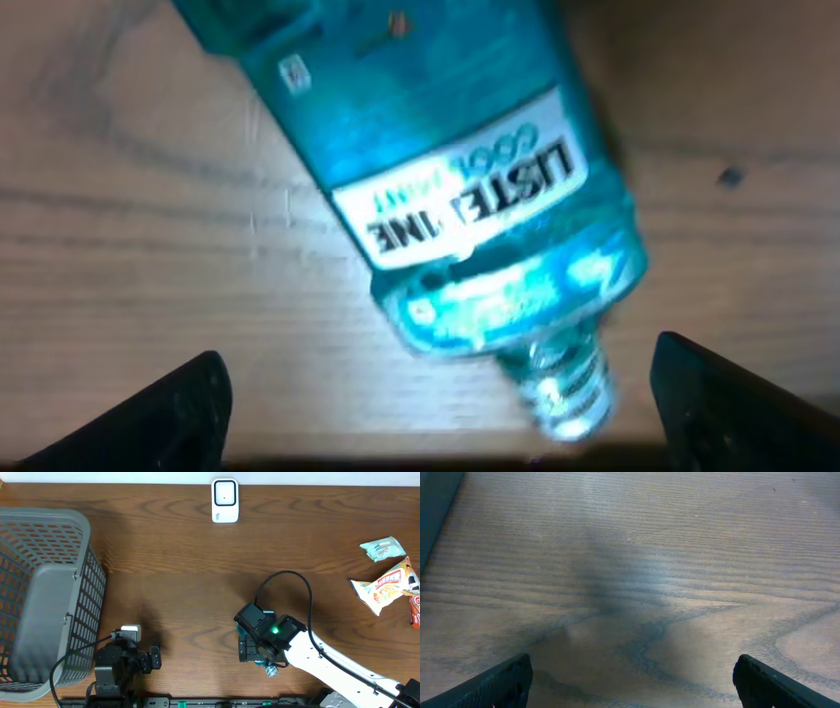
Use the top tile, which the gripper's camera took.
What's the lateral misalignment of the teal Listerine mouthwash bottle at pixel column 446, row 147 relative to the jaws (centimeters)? Right by 0.4 cm.
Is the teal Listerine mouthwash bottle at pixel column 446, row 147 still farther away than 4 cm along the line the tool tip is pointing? No.
